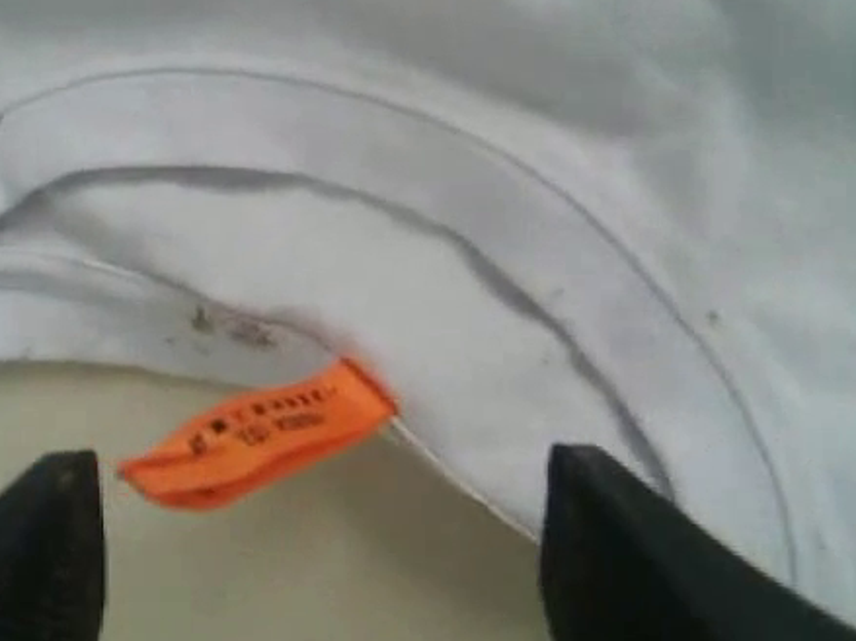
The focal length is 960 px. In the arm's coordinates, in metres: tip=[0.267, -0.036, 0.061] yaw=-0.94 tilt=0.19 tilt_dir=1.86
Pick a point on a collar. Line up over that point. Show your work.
Collar: at (279, 152)
Where the gripper would land: (388, 313)
Gap right in the picture ~ -0.023 m
Gap up in the picture ~ 0.031 m
Picture right, in the arm's axes = (cos(yaw), sin(yaw)) = (cos(-0.94), sin(-0.94)) = (0.590, -0.808)
Picture up, in the arm's axes = (-sin(yaw), cos(yaw)) = (0.808, 0.590)
Move = gap right * picture right + gap up * picture up = -0.023 * (0.590, -0.808) + 0.031 * (0.808, 0.590) = (0.011, 0.037) m
Target = tip + move = (0.267, -0.036) + (0.011, 0.037) = (0.278, 0.001) m
Length of the move = sqrt(0.011**2 + 0.037**2) = 0.039 m
Lined up before moving (within 0.02 m)? 0.039 >= 0.02, so no
